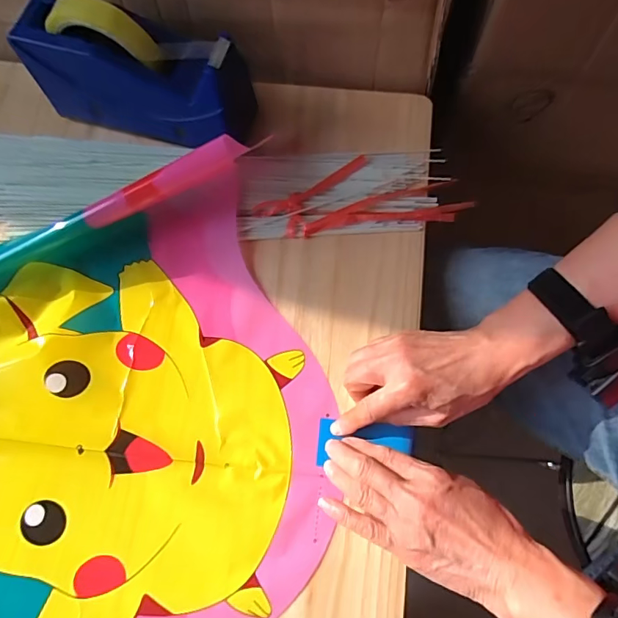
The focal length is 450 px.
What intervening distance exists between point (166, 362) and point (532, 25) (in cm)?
46.6

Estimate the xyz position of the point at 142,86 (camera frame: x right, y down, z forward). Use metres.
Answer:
(-0.150, -0.201, 0.414)

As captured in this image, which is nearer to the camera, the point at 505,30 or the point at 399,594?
the point at 399,594

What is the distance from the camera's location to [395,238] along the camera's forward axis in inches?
17.13

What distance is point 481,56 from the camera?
18.52 inches

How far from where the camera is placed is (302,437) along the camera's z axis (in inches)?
15.09

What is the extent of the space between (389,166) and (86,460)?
15.14 inches

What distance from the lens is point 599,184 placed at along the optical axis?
61.3cm

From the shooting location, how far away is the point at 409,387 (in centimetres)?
32.4

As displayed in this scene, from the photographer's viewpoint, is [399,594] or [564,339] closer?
[564,339]

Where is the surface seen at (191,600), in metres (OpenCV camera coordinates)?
(-0.090, 0.224, 0.347)

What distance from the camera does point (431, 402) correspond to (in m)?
0.328

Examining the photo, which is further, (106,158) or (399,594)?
(106,158)

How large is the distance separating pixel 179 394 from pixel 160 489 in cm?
7.9

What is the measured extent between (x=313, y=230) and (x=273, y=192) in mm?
59

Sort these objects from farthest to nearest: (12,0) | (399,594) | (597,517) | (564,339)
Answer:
(12,0) → (597,517) → (399,594) → (564,339)

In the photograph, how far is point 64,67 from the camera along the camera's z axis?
418 mm

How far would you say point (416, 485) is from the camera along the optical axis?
1.028ft

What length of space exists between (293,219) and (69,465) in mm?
290

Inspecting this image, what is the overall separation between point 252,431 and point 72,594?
0.183 metres

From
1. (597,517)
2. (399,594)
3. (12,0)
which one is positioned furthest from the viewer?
(12,0)

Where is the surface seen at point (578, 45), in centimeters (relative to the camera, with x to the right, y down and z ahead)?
(26.6, -26.0, 44.6)

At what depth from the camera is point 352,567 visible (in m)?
0.353
